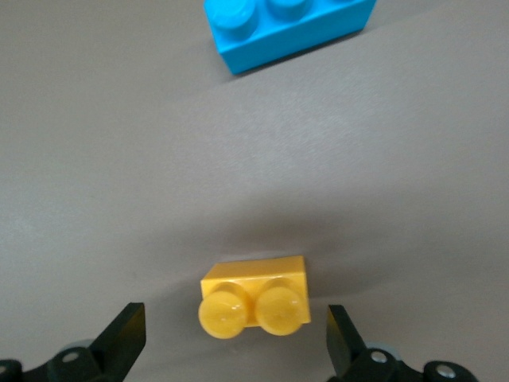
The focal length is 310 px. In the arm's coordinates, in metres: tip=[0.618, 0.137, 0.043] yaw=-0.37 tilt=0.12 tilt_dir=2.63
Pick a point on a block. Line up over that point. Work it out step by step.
Block: at (250, 294)
Where the gripper would land: (238, 309)
Error right in the picture ~ 0.005 m
Error up in the picture ~ 0.003 m
Picture right, in the arm's axes = (cos(yaw), sin(yaw)) = (cos(-0.37), sin(-0.37)) = (0.932, -0.362)
Picture up, in the arm's axes = (-sin(yaw), cos(yaw)) = (0.362, 0.932)
Move = error right * picture right + error up * picture up = 0.005 * (0.932, -0.362) + 0.003 * (0.362, 0.932) = (0.006, 0.001) m
Goal = tip + move = (0.618, 0.137) + (0.006, 0.001) = (0.624, 0.138) m
Length of the move = sqrt(0.006**2 + 0.001**2) = 0.006 m
Lined up before moving (within 0.02 m)? 0.006 < 0.02, so yes
